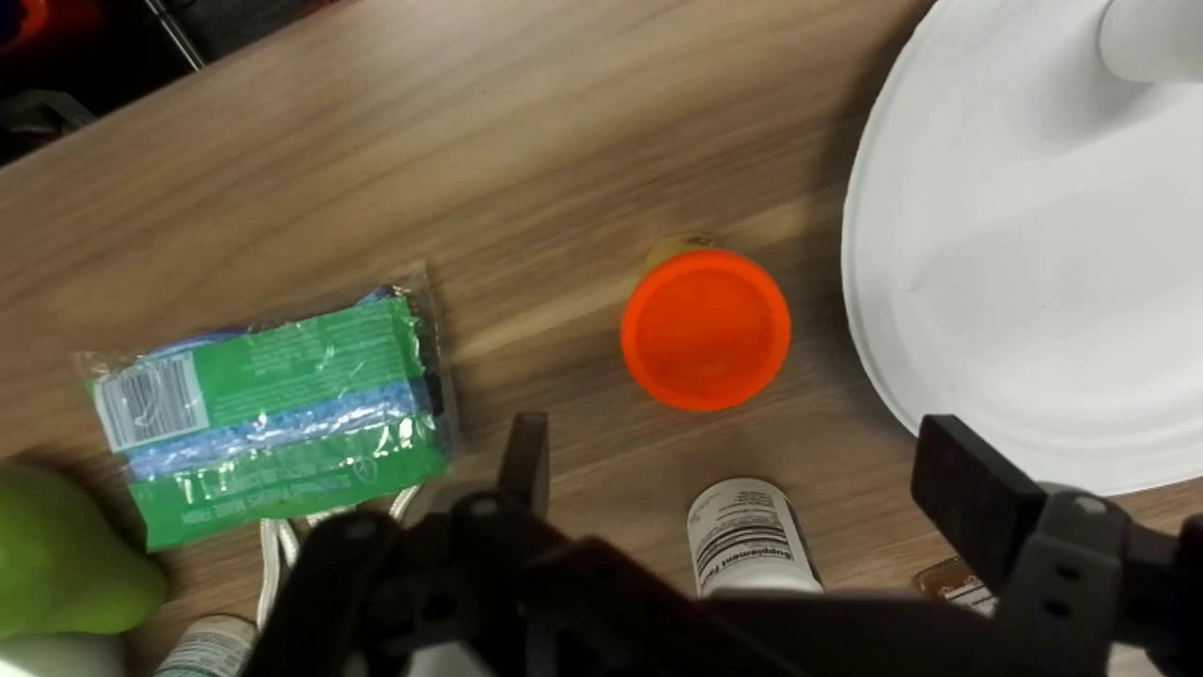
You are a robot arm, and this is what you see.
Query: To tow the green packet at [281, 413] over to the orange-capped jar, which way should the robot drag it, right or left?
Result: Right
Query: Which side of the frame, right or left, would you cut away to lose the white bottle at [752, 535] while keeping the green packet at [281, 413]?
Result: Right
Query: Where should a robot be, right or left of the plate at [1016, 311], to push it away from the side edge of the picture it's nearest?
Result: Right
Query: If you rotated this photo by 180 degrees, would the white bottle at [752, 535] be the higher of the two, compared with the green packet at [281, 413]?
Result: Yes
